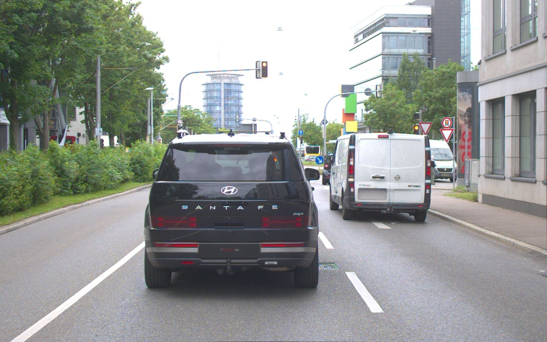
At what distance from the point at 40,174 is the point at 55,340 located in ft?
52.1

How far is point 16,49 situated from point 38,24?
1.68 m

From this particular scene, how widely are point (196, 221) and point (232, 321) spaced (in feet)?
3.69

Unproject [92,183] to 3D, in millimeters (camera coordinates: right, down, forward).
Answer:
(-5765, 497, 31352)

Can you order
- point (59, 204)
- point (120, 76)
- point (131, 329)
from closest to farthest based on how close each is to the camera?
point (131, 329) < point (59, 204) < point (120, 76)

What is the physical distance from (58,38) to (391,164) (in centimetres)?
2955

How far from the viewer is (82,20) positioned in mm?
45121

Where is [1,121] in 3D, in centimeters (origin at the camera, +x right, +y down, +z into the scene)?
(-1583, -266, 5717)

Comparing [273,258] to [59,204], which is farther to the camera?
[59,204]

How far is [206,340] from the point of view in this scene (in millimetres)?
7974

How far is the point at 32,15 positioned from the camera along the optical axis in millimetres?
42467

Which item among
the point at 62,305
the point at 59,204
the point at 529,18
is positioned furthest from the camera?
the point at 59,204

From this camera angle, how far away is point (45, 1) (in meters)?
38.9

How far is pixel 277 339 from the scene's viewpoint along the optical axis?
8072mm

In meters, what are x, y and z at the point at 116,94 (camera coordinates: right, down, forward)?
(-11.22, -5.23, 70.78)

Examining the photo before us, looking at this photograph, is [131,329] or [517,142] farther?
[517,142]

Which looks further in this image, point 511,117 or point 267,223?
point 511,117

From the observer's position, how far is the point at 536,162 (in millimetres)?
23278

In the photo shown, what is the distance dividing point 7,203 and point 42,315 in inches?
477

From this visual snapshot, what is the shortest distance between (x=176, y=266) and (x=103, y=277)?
9.14 feet

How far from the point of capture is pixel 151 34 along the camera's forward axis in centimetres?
7639

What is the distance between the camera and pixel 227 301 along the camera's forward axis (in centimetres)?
988

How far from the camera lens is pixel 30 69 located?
43.3 meters
